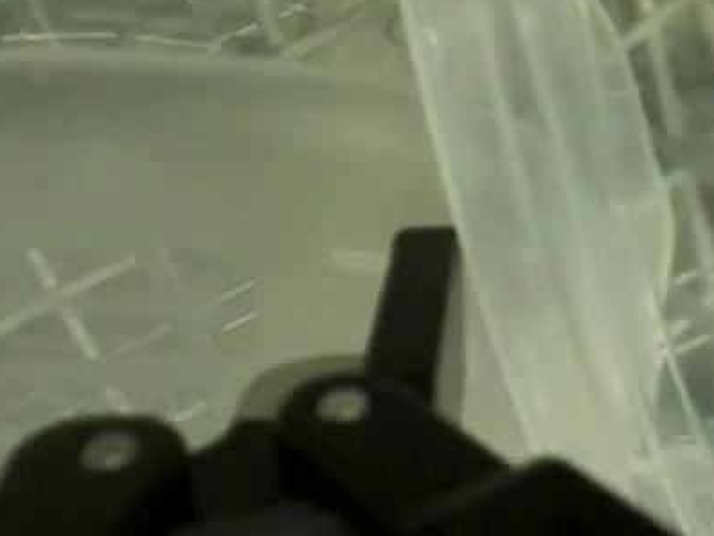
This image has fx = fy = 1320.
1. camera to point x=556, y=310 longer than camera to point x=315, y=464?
yep
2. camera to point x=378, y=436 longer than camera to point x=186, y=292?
nope
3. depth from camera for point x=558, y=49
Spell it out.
six inches
